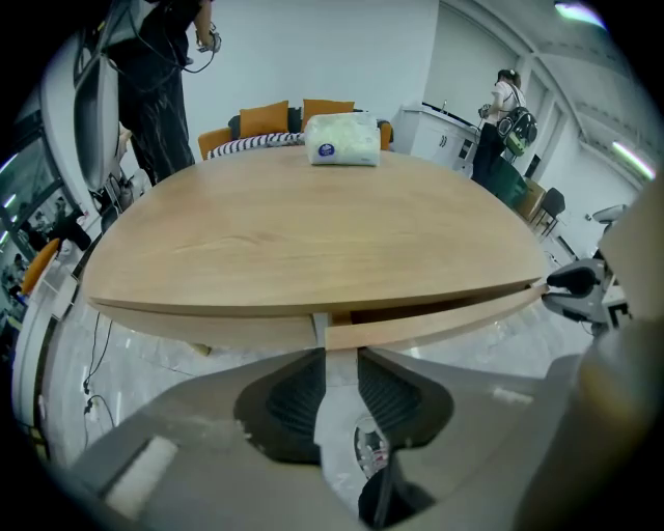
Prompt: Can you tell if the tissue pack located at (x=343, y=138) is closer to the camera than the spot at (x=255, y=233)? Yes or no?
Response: no

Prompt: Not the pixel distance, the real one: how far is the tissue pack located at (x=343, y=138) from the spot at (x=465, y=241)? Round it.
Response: They're about 24 cm apart.

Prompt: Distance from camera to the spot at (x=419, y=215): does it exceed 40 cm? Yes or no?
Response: no

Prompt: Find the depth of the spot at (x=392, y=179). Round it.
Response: Around 23 cm.

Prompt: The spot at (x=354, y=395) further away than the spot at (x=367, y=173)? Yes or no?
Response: yes

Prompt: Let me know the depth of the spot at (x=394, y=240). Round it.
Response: 13 cm from the camera.

